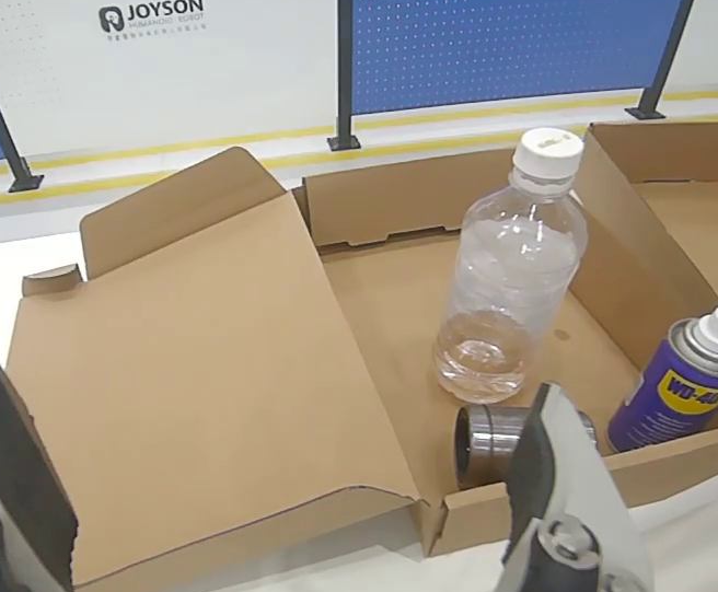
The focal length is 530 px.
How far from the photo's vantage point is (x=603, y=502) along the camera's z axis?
0.095 meters

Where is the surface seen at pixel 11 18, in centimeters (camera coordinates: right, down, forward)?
(-127.5, -104.6, 182.8)

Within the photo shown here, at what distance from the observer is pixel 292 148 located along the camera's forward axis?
7.679ft

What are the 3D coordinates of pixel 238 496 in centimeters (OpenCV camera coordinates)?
(-6.4, 10.8, 26.9)

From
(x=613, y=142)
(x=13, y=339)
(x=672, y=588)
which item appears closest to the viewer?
(x=672, y=588)

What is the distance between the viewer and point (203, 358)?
0.348m

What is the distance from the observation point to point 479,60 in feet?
7.835

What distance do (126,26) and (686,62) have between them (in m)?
2.373

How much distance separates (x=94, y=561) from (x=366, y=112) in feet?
7.781

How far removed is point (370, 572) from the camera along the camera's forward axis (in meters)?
0.290

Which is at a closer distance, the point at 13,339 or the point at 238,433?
the point at 238,433

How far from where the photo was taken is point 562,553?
0.084 meters

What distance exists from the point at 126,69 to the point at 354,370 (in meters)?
2.181

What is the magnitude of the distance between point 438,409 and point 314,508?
150 millimetres

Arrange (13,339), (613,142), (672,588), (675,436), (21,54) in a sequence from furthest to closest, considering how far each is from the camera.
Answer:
1. (21,54)
2. (613,142)
3. (13,339)
4. (675,436)
5. (672,588)

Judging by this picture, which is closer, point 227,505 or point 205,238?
point 227,505

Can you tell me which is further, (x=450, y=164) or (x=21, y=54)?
(x=21, y=54)

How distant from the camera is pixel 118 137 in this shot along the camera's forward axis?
2207 mm

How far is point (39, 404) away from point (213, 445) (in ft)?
0.514

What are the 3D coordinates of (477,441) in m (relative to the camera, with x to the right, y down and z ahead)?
(0.067, 0.082, 0.304)

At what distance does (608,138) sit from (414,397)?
36.5cm

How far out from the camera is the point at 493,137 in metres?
2.448

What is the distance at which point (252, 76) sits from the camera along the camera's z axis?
2200mm
